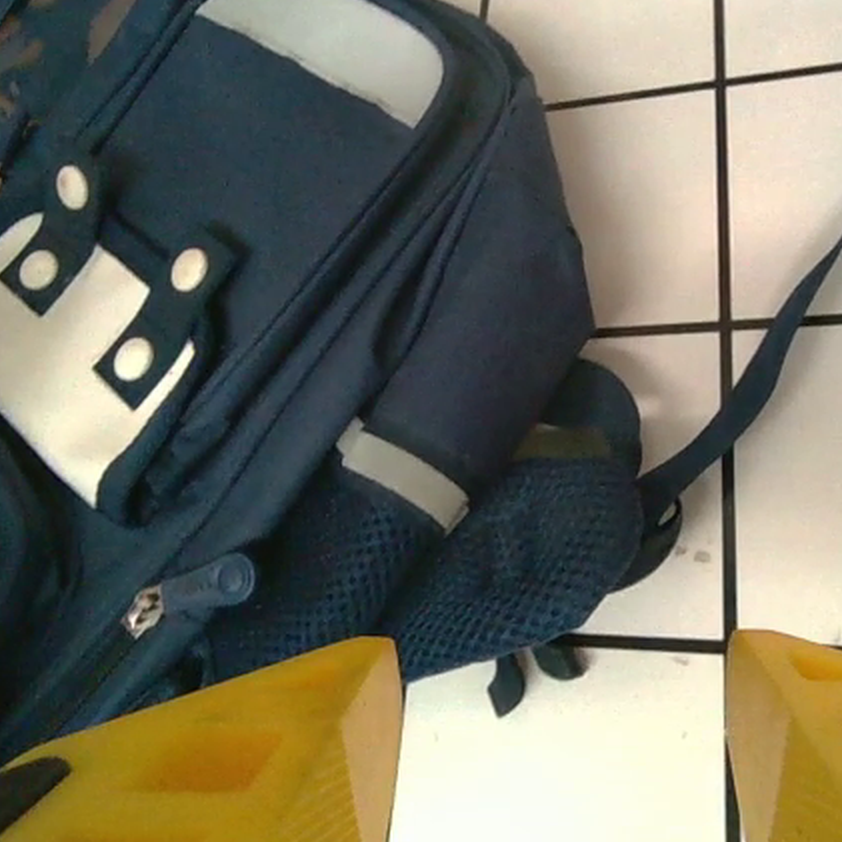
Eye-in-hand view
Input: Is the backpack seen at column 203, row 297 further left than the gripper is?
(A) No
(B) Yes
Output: B
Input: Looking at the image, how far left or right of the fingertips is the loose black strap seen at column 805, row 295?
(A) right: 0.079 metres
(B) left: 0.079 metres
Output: A
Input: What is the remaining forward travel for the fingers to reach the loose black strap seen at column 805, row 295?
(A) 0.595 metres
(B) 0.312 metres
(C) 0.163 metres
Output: C
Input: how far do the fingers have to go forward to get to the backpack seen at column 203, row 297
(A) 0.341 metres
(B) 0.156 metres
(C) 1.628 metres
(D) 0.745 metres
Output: B
